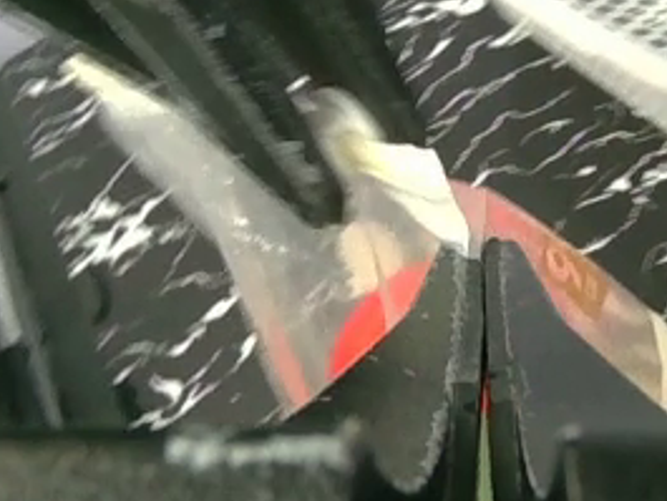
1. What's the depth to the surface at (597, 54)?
Around 15.4 in.
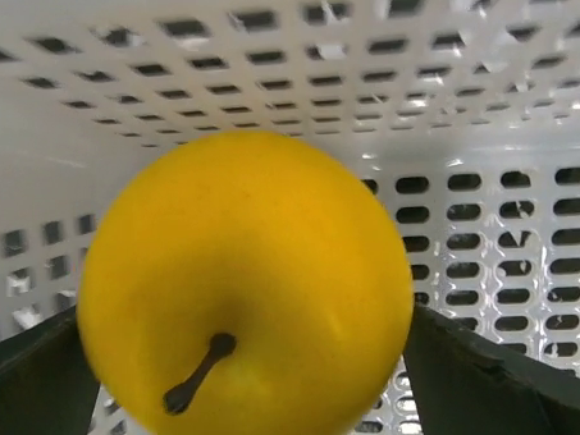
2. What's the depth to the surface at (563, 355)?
Around 6.4 in.
